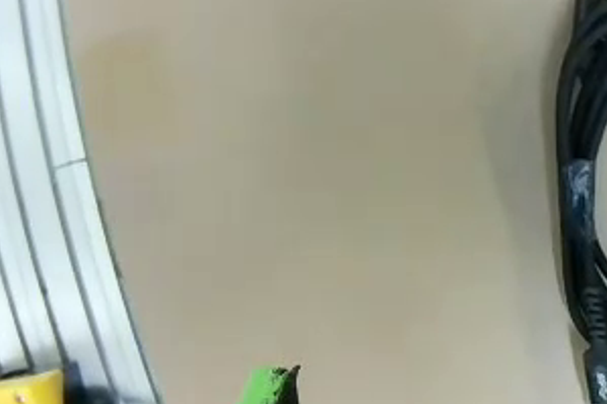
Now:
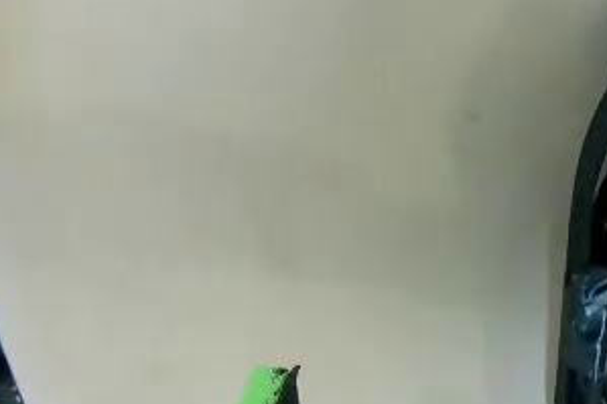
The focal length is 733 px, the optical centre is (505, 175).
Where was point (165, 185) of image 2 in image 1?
[275, 154]
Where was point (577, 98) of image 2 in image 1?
[550, 64]
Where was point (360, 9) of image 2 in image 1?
[405, 21]
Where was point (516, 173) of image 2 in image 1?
[517, 117]
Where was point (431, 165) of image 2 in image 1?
[461, 118]
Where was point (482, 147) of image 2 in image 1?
[493, 102]
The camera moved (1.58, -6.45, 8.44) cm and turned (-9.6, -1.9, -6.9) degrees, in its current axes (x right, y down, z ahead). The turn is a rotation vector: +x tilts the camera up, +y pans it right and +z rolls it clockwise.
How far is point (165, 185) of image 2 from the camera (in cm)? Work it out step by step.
Match in image 1: (275, 154)
Lens distortion: too large to triangulate
Depth: about 17.8 cm
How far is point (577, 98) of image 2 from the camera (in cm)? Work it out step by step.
Match in image 1: (550, 64)
Lens distortion: small
Corrected for the turn = (550, 64) rotated by (9.6, 1.9, 6.9) degrees = (598, -58)
Shift in y = -58 - 98 = -156 px
Pixels from centre = -58 - 175 = -233 px
Depth = (focal length * move down - pixels from centre * move ahead) / shift = (733 * (-6.45) - (-233) * 8.44) / (-156) = (-4727.85 - (-1966.52)) / (-156) = -2761.33 / (-156) = 17.7 cm
